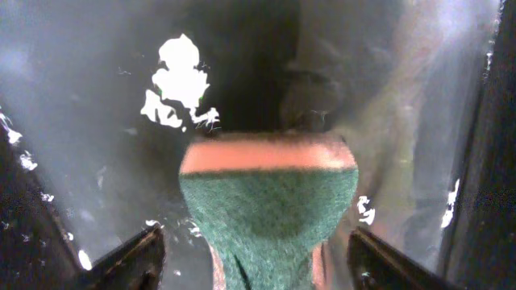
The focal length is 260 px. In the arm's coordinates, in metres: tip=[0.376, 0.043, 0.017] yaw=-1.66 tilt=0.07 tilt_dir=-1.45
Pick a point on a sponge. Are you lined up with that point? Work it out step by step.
Sponge: pixel (266, 200)
Where the gripper would land: (255, 239)
Offset right in the image: about 0.002 m
Offset up in the image: about 0.023 m
Image right, in the arm's axes = (cos(yaw), sin(yaw)) = (cos(-1.66), sin(-1.66)) = (-0.089, -0.996)
Image up, in the arm's axes = (-sin(yaw), cos(yaw)) = (0.996, -0.089)
Move = offset right * image right + offset up * image up = 0.002 * (-0.089, -0.996) + 0.023 * (0.996, -0.089) = (0.023, -0.004) m
Target = tip + move = (0.376, 0.043) + (0.023, -0.004) = (0.399, 0.039) m
Length of the move = sqrt(0.023^2 + (-0.004)^2) = 0.023 m
Lined up (within 0.02 m)? 0.023 >= 0.02, so no
